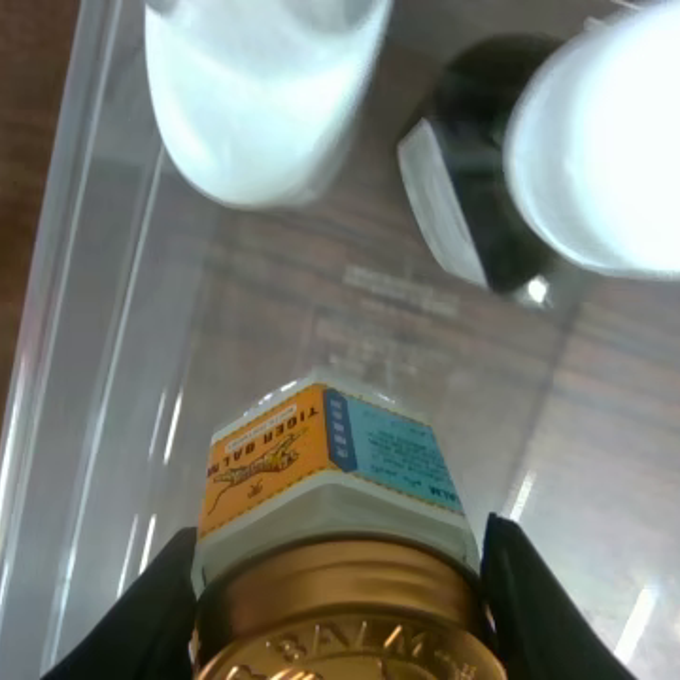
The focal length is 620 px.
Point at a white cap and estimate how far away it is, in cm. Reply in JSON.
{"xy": [675, 131], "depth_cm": 6.4}
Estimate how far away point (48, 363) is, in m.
0.194
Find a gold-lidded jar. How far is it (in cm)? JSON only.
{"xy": [346, 607], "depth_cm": 6.7}
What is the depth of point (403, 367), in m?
0.191
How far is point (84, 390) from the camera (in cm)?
19.5
